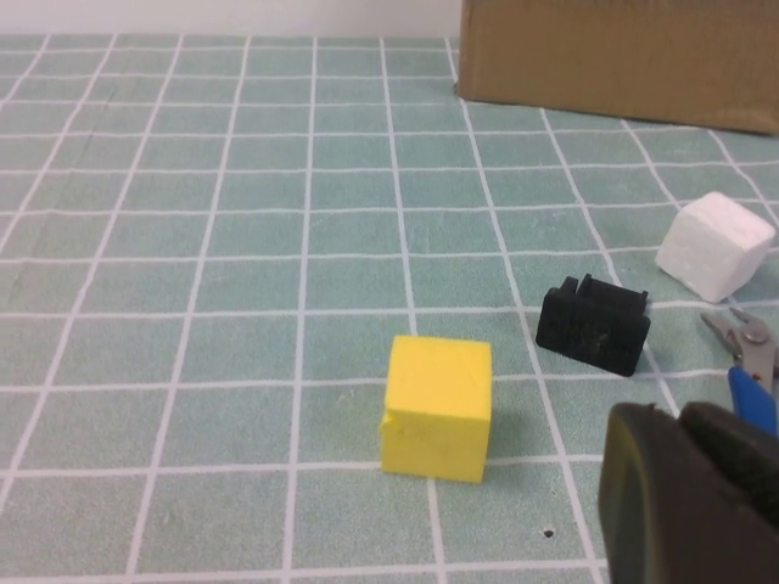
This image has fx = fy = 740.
The range from the camera to the pliers is 29.2 centimetres.
From the viewpoint of this photo, the yellow block is 23.8 centimetres away.
The span of the yellow block from edge to edge is 3.5 centimetres.
The pliers seen at x=749, y=366 and the yellow block seen at x=438, y=408 are 13.7 centimetres apart.
